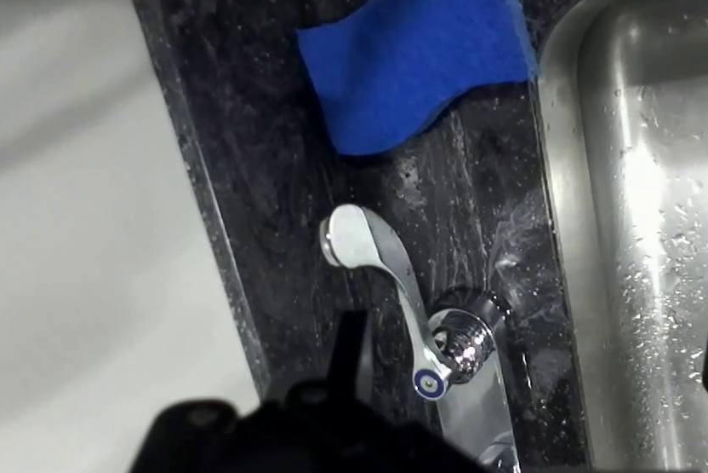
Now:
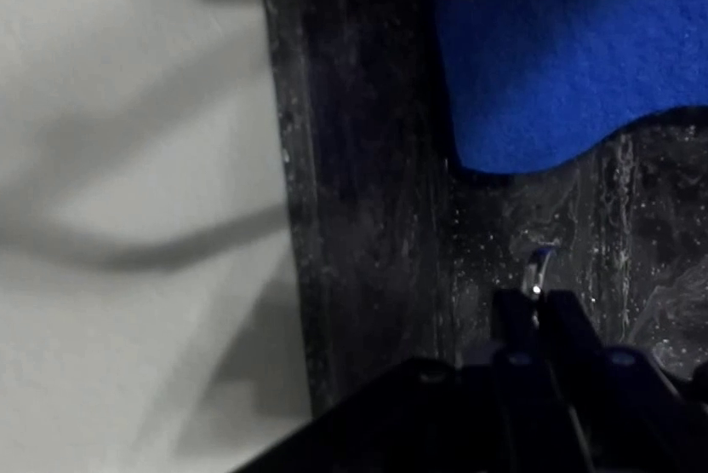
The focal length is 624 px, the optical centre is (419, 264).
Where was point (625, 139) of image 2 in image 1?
[454, 114]
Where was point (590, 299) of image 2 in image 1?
[456, 240]
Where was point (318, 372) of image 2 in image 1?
[240, 314]
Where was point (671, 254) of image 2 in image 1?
[503, 196]
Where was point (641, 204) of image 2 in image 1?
[475, 161]
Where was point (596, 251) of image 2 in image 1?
[453, 203]
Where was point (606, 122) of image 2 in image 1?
[427, 105]
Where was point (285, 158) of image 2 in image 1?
[187, 167]
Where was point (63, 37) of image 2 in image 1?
[12, 114]
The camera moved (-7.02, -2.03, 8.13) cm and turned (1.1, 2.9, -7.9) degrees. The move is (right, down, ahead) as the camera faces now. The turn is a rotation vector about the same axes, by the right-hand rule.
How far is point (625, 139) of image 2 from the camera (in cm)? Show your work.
Match in image 1: (454, 114)
Lens distortion: small
Without the rotation = (454, 114) rotated by (-1.1, -2.9, 7.9) degrees = (442, 131)
Parallax in x = 442 − 625 = -183 px
Pixels from centre = 442 − 419 = 23 px
Depth = (focal length × move right − pixels from centre × move ahead) / parallax = (624 × (-7.02) − 23 × 8.13) / (-183) = (-4380.48 − 186.99) / (-183) = -4567.47 / (-183) = 25.0 cm
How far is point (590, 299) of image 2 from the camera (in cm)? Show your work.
Match in image 1: (456, 240)
Lens distortion: small
Without the rotation = (456, 240) rotated by (-1.1, -2.9, 7.9) degrees = (427, 255)
Parallax in x = 427 − 590 = -163 px
Pixels from centre = 427 − 419 = 8 px
Depth = (focal length × move right − pixels from centre × move ahead) / parallax = (624 × (-7.02) − 8 × 8.13) / (-163) = (-4380.48 − 65.04) / (-163) = -4445.52 / (-163) = 27.3 cm
